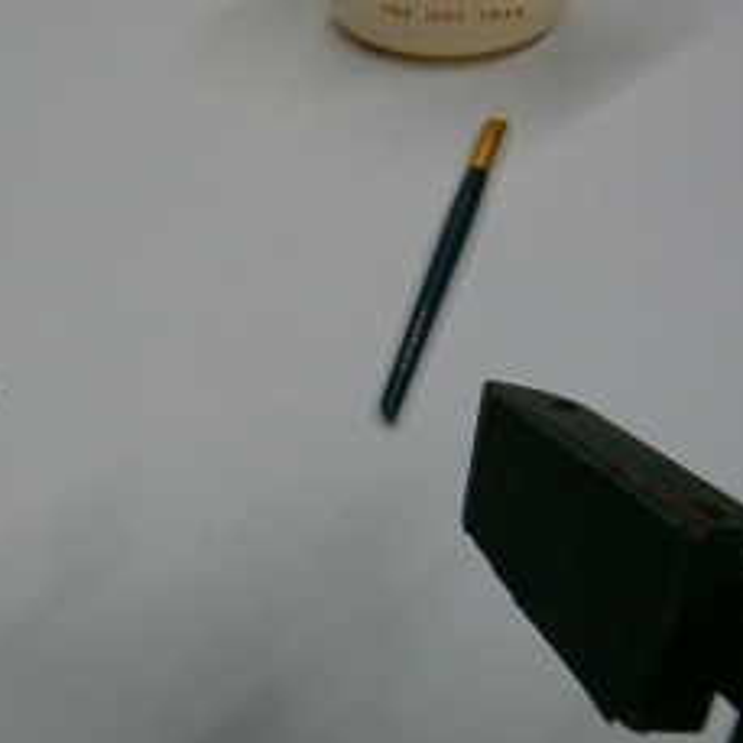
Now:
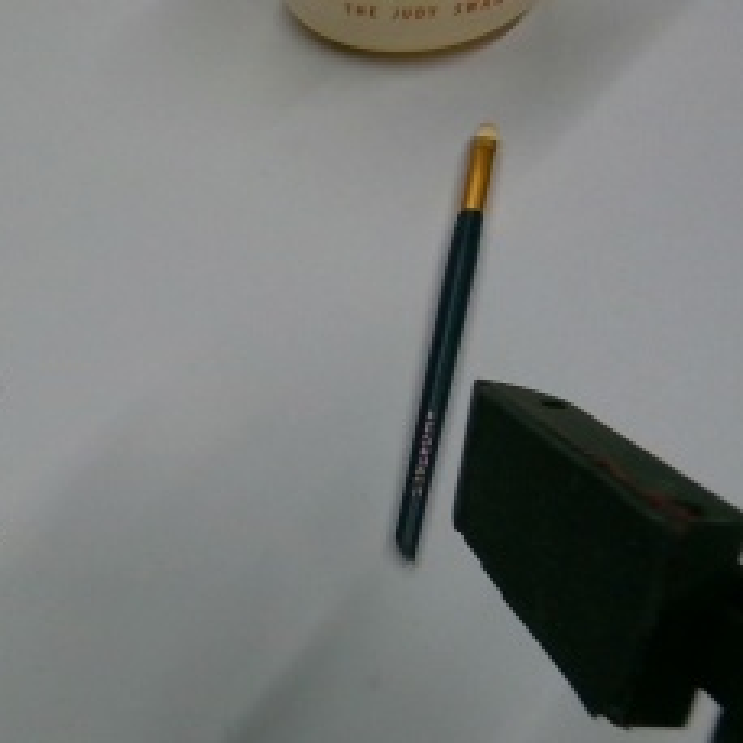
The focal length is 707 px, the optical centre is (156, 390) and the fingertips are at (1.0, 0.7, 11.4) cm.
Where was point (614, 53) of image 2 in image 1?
[623, 68]
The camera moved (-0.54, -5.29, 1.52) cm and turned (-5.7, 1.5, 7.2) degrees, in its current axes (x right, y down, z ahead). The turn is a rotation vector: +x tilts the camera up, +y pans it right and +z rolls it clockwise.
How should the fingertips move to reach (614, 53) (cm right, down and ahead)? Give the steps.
Match in image 1: (623, 68)
Lens distortion: small
Corrected for the turn = (623, 68) rotated by (5.7, -1.5, -7.2) degrees = (572, -73)
Shift in y = -73 - 53 = -126 px
Pixels from centre = -73 - 390 = -463 px
Depth = (focal length * move down - pixels from centre * move ahead) / shift = (707 * (-5.29) - (-463) * 1.52) / (-126) = (-3740.03 - (-703.76)) / (-126) = -3036.27 / (-126) = 24.1 cm
Right of the camera: about 15.8 cm
Down from the camera: about -11.6 cm
Offset = (right, down, depth) - fingertips = (15.8, -11.6, 24.1) - (1.0, 0.7, 11.4) = (14.8, -12.3, 12.7) cm
If I closed now, would that point be between the fingertips? no
